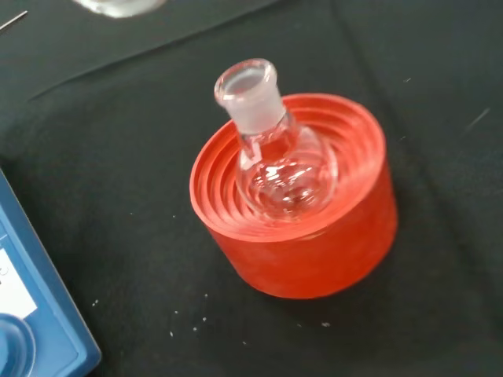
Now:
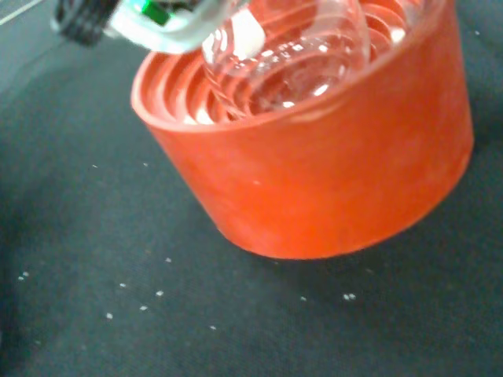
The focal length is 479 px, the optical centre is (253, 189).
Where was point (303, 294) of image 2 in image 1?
[299, 322]
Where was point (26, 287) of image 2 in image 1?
[100, 311]
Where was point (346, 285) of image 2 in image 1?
[324, 317]
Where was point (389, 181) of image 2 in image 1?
[348, 261]
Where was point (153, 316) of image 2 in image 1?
[203, 335]
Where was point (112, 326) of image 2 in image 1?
[175, 341]
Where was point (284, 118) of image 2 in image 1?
[296, 238]
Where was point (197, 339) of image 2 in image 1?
[235, 350]
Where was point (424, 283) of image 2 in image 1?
[367, 317]
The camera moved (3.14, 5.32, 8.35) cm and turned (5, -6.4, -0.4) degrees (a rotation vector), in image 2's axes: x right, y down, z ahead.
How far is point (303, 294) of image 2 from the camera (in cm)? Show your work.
Same point in image 1: (299, 322)
Lens distortion: small
With the camera's turn undone = (299, 322) rotated by (-5, 6.4, 0.4) degrees = (355, 372)
Shift in y = 372 − 294 = 78 px
Pixels from centre = 372 − 189 = 183 px
Depth = (focal length × move down − pixels from centre × move ahead) ÷ shift = (479 × 5.32 − 183 × 8.35) ÷ 78 = (2548.28 − 1528.05) ÷ 78 = 1020.23 ÷ 78 = 13.1 cm
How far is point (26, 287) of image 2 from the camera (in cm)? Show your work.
Same point in image 1: (100, 311)
Lens distortion: small
With the camera's turn undone = (100, 311) rotated by (-5, 6.4, 0.4) degrees = (153, 351)
Shift in x = 153 − 26 = 127 px
Pixels from centre = 153 − 253 = -100 px
Depth = (focal length × move right − pixels from centre × move ahead) ÷ shift = (479 × 3.14 − (-100) × 8.35) ÷ 127 = (1504.06 − (-835)) ÷ 127 = 2339.06 ÷ 127 = 18.4 cm
